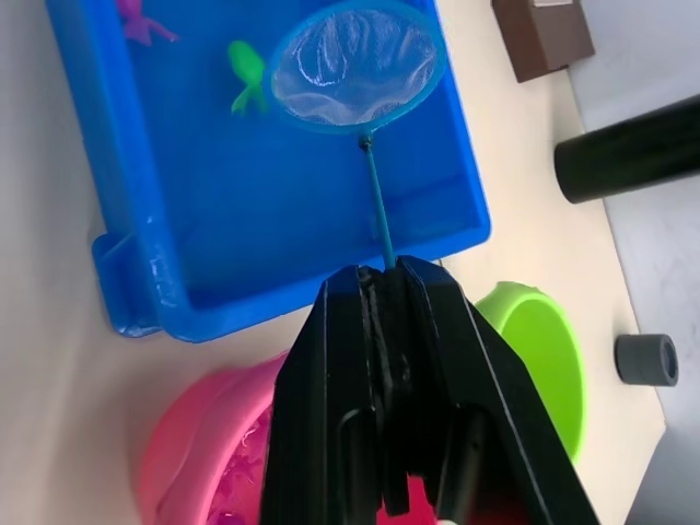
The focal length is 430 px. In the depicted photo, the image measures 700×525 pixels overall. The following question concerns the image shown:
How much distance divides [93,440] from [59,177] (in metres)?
0.110

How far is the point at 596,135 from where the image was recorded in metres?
0.495

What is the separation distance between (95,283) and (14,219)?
3.8cm

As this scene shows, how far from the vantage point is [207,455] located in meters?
0.128

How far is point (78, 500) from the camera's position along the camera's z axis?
165 millimetres

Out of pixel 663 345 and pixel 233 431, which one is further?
pixel 663 345

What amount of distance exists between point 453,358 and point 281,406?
0.025 m

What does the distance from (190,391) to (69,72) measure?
149 mm

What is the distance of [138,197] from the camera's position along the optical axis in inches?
5.31

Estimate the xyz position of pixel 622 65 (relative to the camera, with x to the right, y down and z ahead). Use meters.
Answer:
(0.346, -0.247, 0.538)

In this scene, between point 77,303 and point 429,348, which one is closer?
point 429,348

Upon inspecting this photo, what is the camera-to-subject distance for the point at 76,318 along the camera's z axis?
0.175 meters

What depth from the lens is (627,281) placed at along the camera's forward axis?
602 mm

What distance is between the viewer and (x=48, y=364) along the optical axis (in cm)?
16.7

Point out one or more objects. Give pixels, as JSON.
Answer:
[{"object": "small round blue-rimmed net", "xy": [357, 65]}]

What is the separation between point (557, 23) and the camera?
0.485 metres

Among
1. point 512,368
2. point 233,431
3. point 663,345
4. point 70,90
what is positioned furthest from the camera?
point 663,345

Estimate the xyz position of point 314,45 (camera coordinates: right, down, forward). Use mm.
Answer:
(-15, -90, 179)
